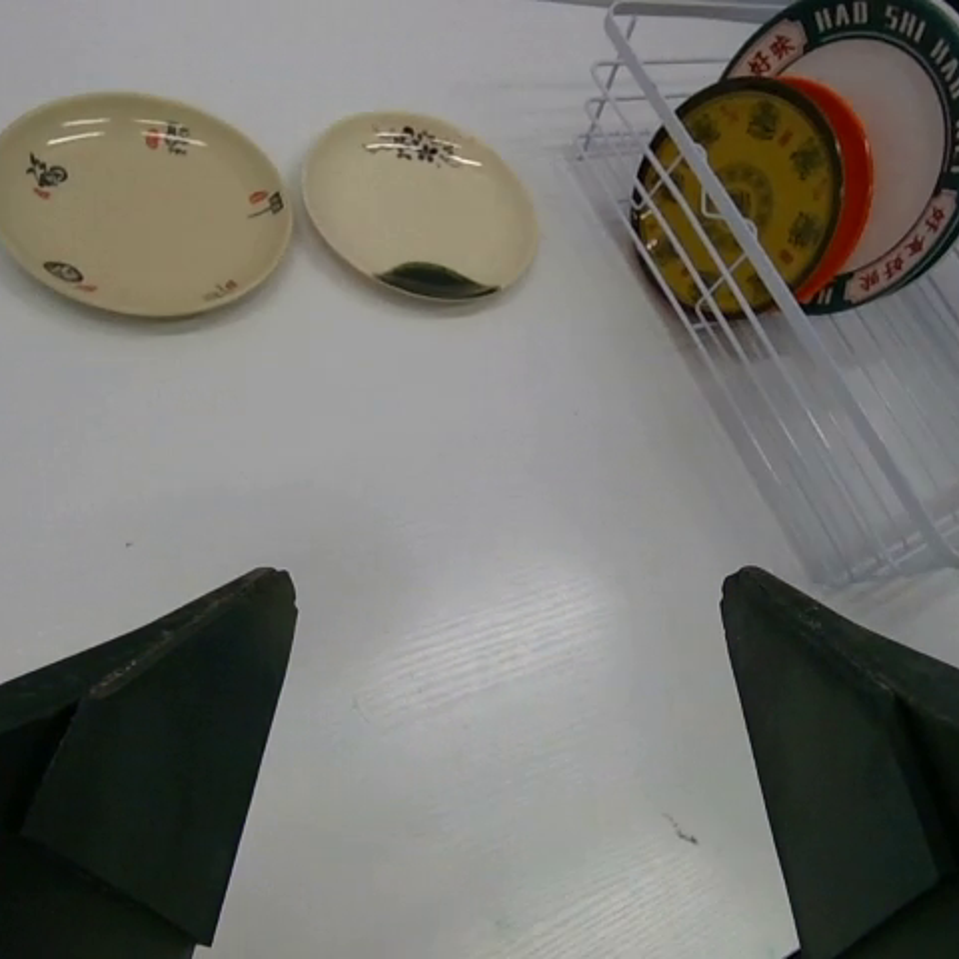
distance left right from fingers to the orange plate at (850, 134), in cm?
My estimate is 19.3cm right.
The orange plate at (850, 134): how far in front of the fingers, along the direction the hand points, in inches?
14.8in.
